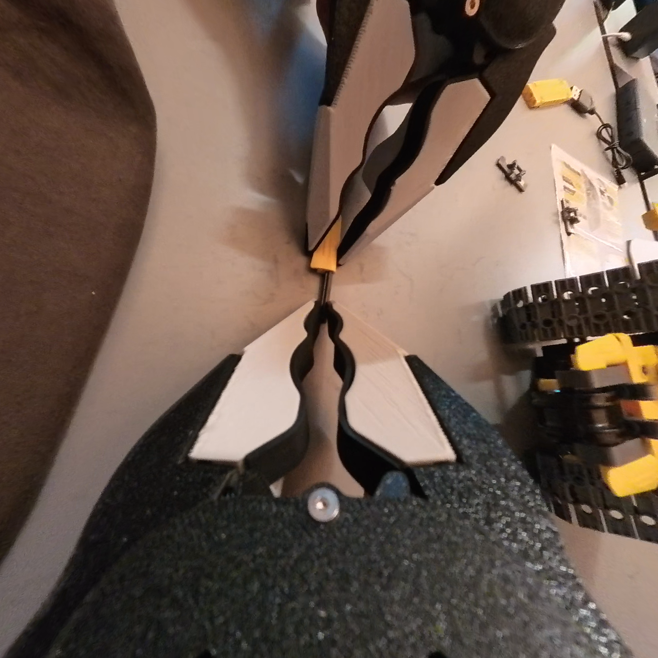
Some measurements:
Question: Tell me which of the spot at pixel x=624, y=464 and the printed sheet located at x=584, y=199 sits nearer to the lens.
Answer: spot at pixel x=624, y=464

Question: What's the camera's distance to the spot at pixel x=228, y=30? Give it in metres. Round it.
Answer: 0.17

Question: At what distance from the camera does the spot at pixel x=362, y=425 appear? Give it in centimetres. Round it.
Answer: 7

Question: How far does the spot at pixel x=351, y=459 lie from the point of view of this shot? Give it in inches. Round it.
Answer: 3

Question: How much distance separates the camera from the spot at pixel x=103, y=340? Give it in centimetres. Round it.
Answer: 12

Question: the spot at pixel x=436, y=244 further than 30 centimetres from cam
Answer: No

